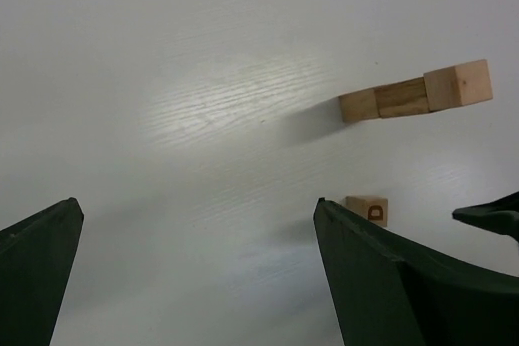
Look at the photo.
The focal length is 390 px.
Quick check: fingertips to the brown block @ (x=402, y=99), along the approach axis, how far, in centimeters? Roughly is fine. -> 16 cm
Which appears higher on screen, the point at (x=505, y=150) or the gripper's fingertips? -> The point at (x=505, y=150)
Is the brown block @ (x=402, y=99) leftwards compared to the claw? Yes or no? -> No
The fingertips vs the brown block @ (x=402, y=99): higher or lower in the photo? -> Lower
